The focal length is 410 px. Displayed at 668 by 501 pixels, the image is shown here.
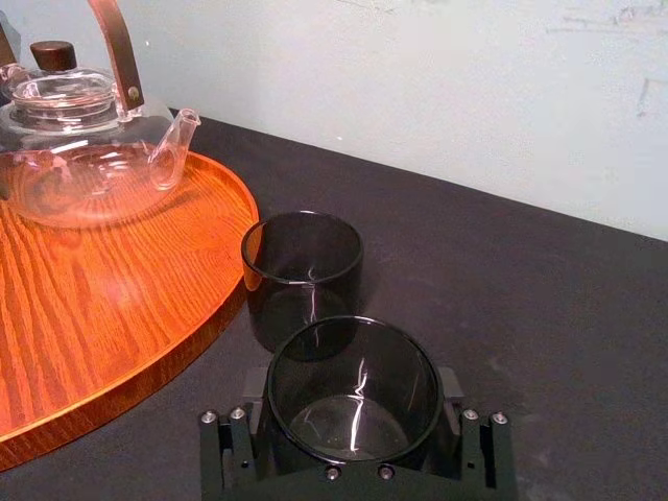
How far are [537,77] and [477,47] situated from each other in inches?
2.18

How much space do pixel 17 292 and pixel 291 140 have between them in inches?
12.10

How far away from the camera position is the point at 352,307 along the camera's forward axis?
22.5 centimetres

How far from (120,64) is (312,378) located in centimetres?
24.2

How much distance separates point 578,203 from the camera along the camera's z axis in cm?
36.5

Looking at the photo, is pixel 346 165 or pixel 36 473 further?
pixel 346 165

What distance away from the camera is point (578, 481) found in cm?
18.0

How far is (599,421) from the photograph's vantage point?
0.666ft

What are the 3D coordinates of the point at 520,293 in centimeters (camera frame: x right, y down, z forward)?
(12.4, 2.5, 27.7)

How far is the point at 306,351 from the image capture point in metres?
0.182

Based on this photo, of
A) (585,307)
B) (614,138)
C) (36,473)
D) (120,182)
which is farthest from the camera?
(614,138)

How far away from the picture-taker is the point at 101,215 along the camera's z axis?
30.3 centimetres

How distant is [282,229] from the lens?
248 millimetres

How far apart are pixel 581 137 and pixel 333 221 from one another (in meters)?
0.240

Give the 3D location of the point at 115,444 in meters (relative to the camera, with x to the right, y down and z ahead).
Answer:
(-0.101, 0.086, 0.186)

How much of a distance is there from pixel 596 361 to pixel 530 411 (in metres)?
0.060

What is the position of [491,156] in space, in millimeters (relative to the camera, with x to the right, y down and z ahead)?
(144, -94, 383)

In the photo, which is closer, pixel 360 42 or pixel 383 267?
pixel 383 267

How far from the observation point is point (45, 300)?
0.838 ft

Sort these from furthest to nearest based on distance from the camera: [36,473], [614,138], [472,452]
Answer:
1. [614,138]
2. [36,473]
3. [472,452]

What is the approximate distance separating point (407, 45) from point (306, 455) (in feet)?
1.162

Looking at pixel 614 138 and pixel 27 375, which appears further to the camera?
pixel 614 138

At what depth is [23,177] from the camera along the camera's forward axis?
285mm
